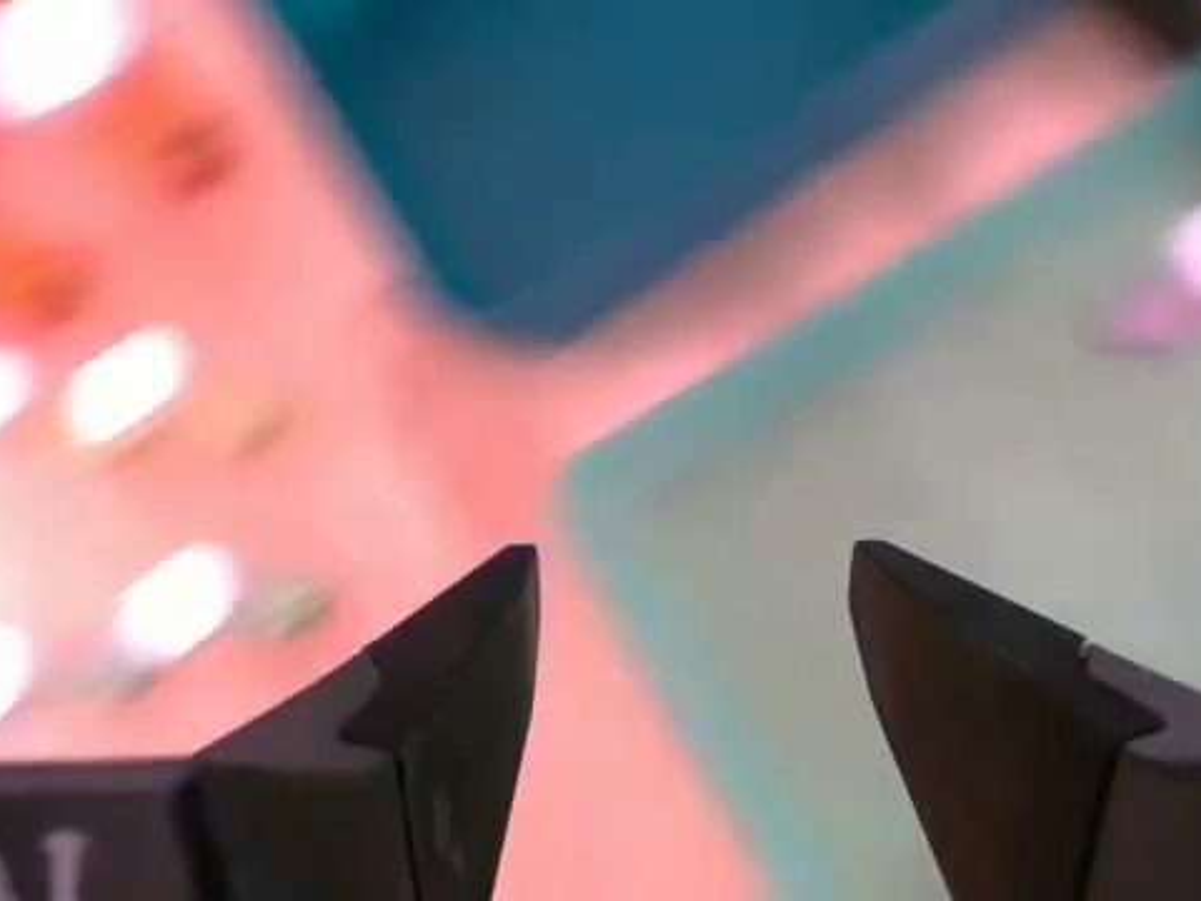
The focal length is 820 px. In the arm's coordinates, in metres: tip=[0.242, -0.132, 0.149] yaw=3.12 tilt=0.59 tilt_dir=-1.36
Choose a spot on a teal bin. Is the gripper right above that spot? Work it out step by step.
Teal bin: pixel (1034, 476)
Where the gripper would land: (739, 612)
Error right in the image ≈ 0.093 m
Error up in the image ≈ 0.042 m
Image right, in the arm's axes = (cos(yaw), sin(yaw)) = (cos(3.12), sin(3.12)) = (-1.000, 0.022)
Image up, in the arm's axes = (-sin(yaw), cos(yaw)) = (-0.022, -1.000)
Move = error right × image right + error up × image up = 0.093 × (-1.000, 0.022) + 0.042 × (-0.022, -1.000) = (-0.094, -0.040) m
New position = tip + move = (0.242, -0.132) + (-0.094, -0.040) = (0.148, -0.172) m
Distance to move = √((-0.094)² + (-0.040)²) = 0.102 m
Lined up (within 0.02 m)? 0.102 ≥ 0.02, so no
